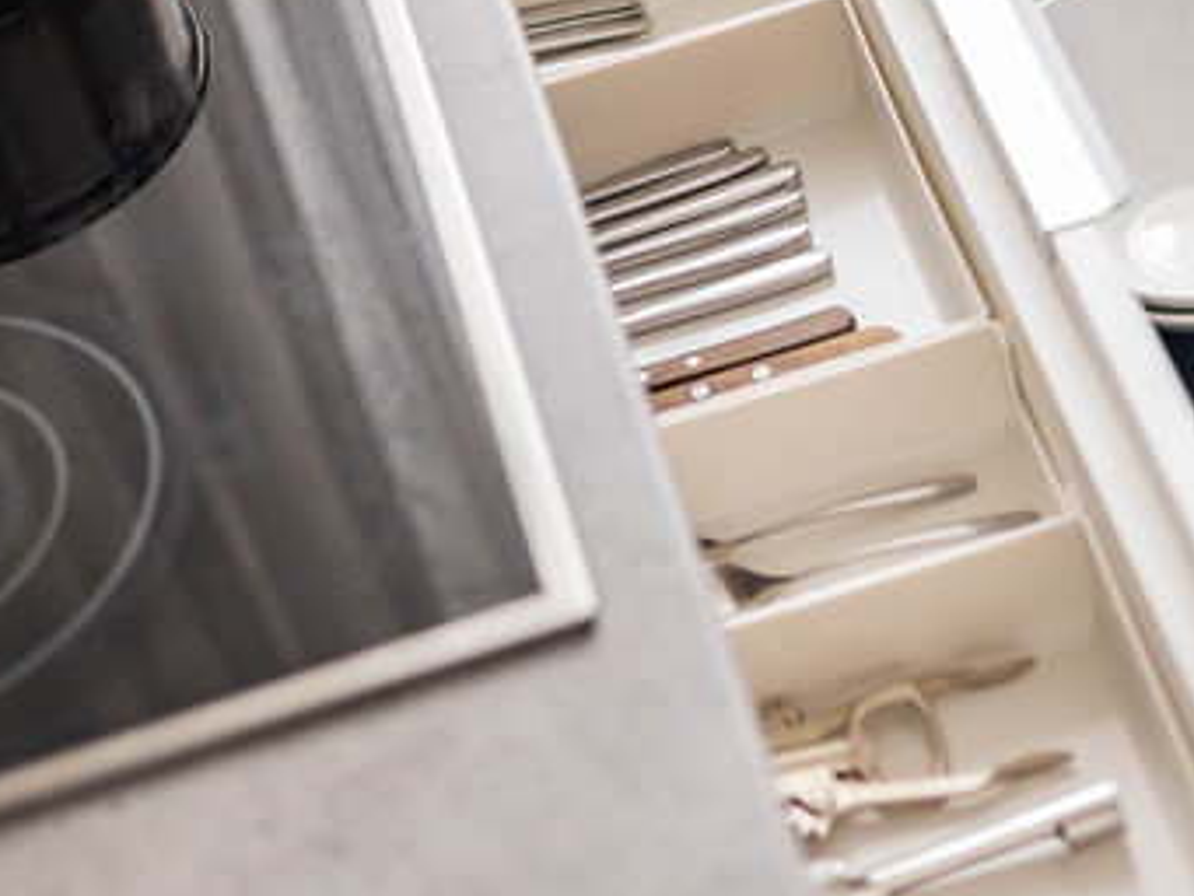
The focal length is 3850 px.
lens-to-fork at pixel (873, 554) distance: 161 centimetres.
